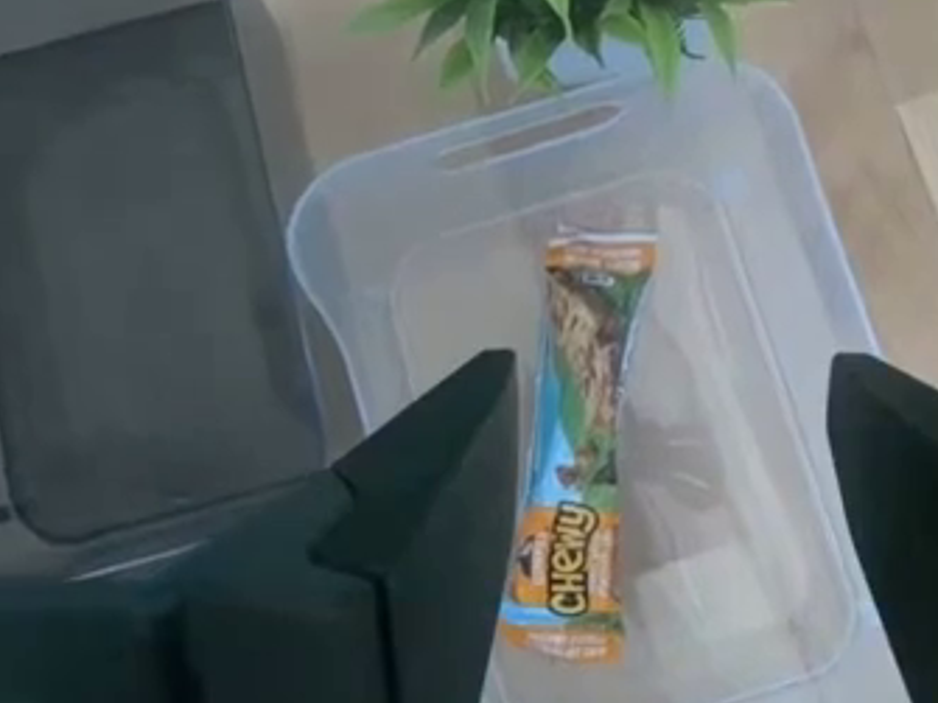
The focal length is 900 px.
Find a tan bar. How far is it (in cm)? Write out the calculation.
Pixel: (581, 449)
Endpoints: (558, 657), (595, 233)
Apparent size = √((595 − 558)² + (657 − 233)²) = 426 px
Real size ≈ 13.0 cm
Depth = focal length × real size ÷ apparent size = 900 × 13.0 ÷ 426 = 27.5 cm
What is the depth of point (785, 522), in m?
0.29
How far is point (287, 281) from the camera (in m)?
0.30
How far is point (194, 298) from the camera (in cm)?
30.0
